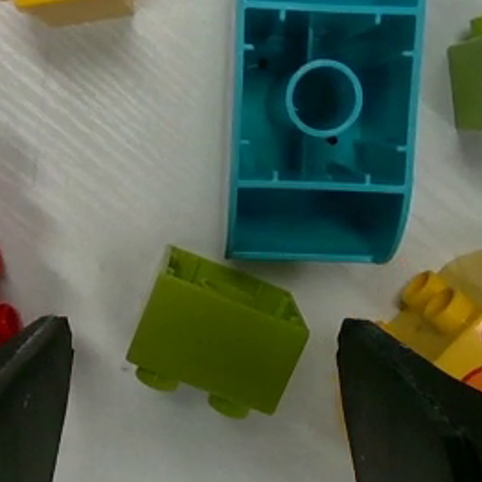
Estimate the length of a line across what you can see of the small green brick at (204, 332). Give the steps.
True size ≈ 3.1 cm
Opposite edges: (146, 309), (293, 367)
Apparent size = √((293 - 146)² + (367 - 309)²) = 158 px
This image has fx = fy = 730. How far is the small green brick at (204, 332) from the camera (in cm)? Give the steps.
Distance = focal length · true size / apparent size = 730 · 3.1 / 158 = 14.3 cm
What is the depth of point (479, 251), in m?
0.17
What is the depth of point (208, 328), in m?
0.14
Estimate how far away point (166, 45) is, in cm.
16.1
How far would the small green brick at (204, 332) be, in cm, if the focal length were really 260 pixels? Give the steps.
Distance = focal length · true size / apparent size = 260 · 3.1 / 158 = 5.1 cm
